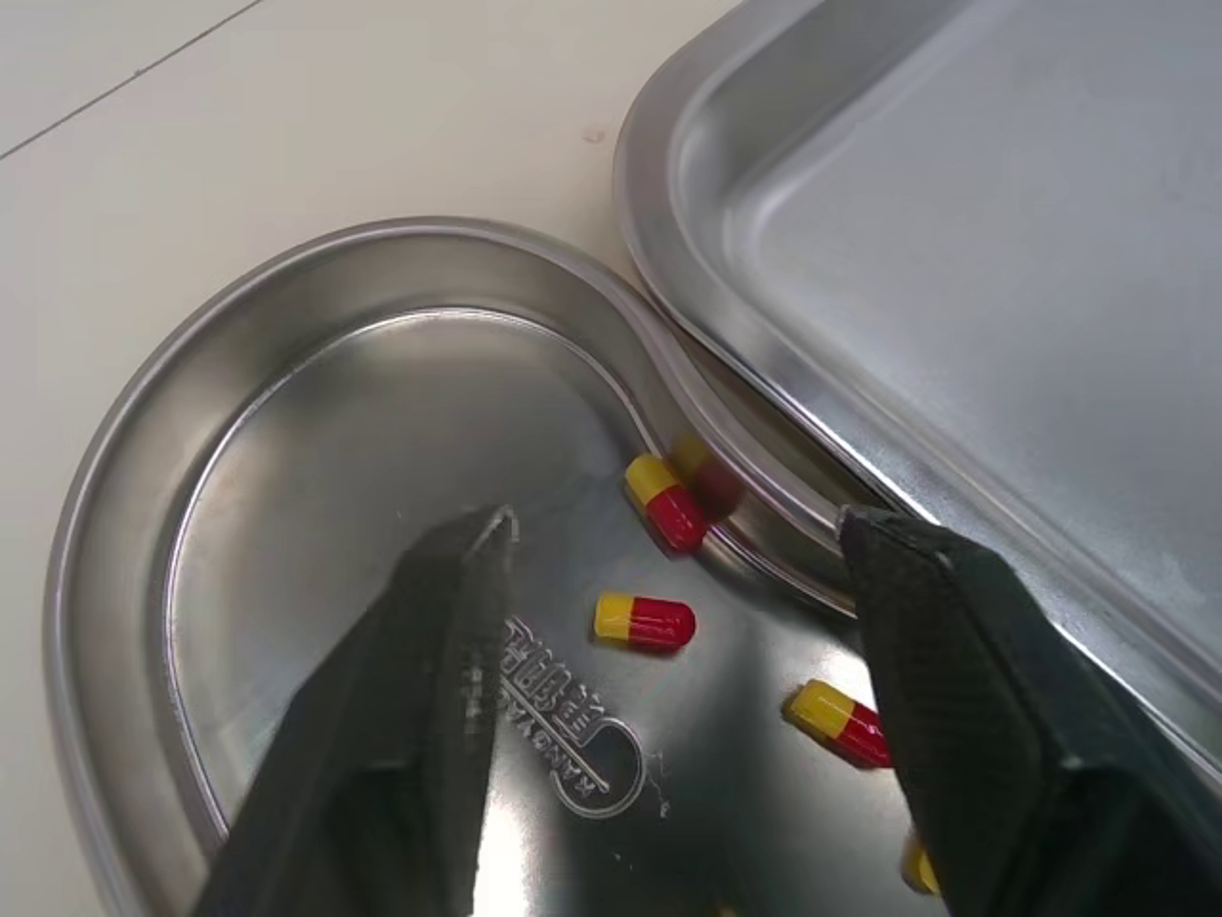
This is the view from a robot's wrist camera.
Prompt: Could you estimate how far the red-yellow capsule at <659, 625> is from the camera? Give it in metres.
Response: About 0.128 metres.

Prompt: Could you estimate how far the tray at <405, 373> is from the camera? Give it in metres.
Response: About 0.157 metres.

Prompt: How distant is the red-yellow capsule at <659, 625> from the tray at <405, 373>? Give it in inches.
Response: About 2.9 inches.

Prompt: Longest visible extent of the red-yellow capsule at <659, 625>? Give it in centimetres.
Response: About 1.7 centimetres.

